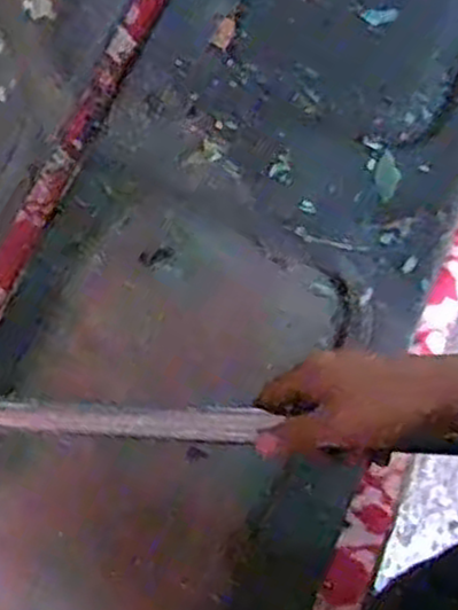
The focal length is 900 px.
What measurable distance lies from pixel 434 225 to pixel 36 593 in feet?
1.664

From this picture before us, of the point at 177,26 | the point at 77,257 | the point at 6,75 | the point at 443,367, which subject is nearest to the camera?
the point at 443,367

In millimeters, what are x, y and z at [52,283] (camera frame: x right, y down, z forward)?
(-165, -20, 832)

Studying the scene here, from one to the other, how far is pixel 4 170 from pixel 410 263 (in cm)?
38.7

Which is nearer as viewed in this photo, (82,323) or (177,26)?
(82,323)

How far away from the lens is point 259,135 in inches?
35.35

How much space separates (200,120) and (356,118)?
15.8 cm

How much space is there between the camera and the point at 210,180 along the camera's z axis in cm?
87.2

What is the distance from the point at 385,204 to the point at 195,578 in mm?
399

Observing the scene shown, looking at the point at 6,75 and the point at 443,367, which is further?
the point at 6,75

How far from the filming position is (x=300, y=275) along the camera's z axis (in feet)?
2.781

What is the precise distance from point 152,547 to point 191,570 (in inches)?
1.57

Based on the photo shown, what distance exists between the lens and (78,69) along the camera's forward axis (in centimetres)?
84.0

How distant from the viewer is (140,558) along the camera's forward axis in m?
0.771

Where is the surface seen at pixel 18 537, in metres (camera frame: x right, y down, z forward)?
(-0.181, 0.200, 0.752)

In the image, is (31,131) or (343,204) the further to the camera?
(343,204)

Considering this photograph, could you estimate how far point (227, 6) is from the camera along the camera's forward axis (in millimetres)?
963

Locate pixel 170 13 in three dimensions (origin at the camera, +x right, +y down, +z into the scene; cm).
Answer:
(-6.0, -29.6, 93.3)

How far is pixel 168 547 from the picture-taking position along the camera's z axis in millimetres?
779

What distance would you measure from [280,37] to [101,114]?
216 mm

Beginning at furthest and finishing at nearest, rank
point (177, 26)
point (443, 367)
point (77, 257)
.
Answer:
1. point (177, 26)
2. point (77, 257)
3. point (443, 367)

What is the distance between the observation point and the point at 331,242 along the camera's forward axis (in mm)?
864

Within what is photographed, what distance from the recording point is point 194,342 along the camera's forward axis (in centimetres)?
84.5
